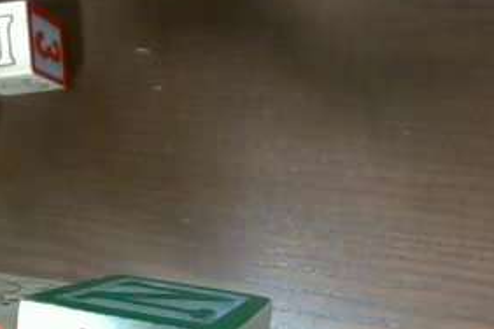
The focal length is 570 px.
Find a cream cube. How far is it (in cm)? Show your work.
Pixel: (11, 32)
Edges: (7, 1), (17, 94)
Span in the image = sqrt((17 - 7)^2 + (94 - 1)^2) = 94 px
True span: about 3.6 cm
Distance = focal length * true span / span in the image = 570 * 3.6 / 94 = 21.8 cm
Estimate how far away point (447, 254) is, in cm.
22.8
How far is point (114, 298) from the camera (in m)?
0.082
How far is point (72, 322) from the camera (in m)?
0.071
